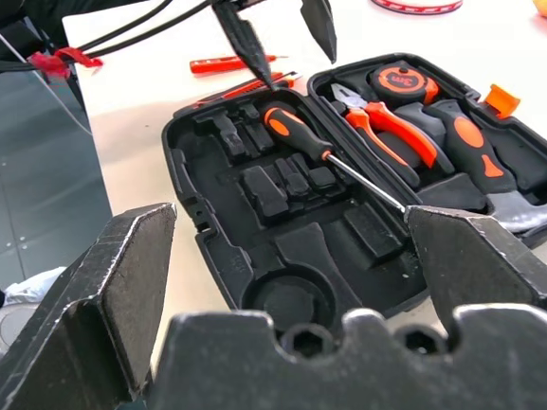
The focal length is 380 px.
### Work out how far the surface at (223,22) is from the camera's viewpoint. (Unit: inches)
11.8 in

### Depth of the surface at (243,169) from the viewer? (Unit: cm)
29.1 cm

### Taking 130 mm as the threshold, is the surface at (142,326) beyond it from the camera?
no

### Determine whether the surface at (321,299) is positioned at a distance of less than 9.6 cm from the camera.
no

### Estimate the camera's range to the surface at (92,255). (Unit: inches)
2.6 in

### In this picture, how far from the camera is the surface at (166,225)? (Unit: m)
0.098 m

